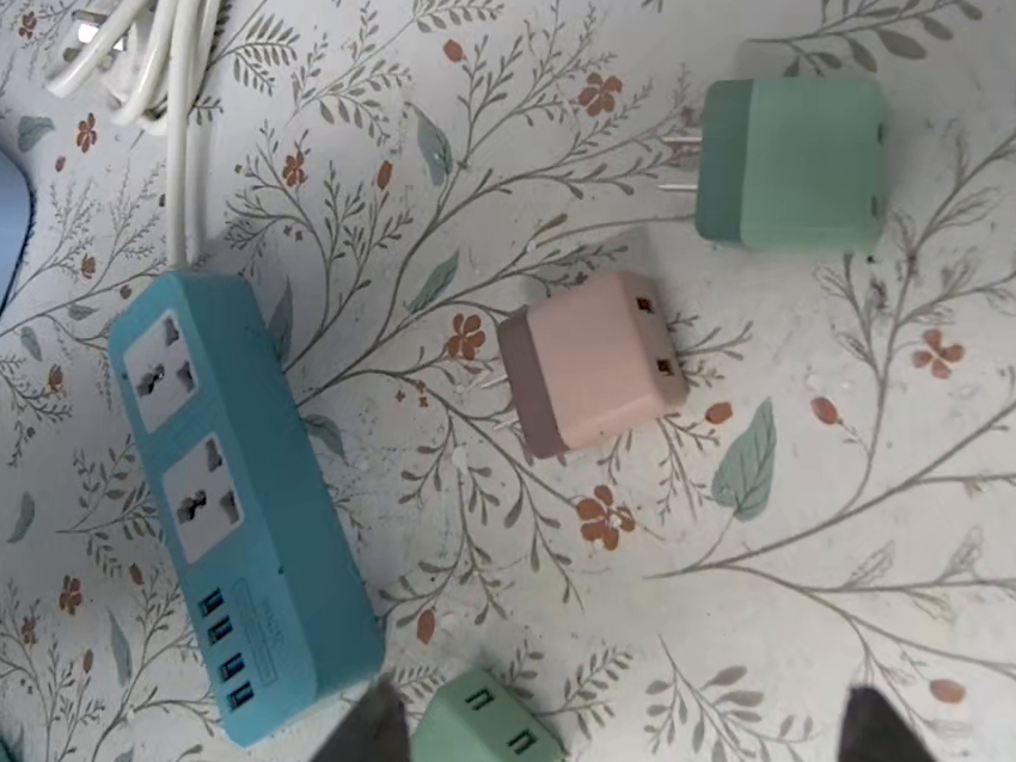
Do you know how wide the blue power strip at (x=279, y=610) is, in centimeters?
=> 5.8 centimeters
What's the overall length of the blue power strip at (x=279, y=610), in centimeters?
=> 15.4 centimeters
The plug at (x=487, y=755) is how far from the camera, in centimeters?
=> 23.4 centimeters
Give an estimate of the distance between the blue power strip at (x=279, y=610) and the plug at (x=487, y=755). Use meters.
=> 0.086 meters
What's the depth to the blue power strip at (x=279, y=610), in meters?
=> 0.268 meters
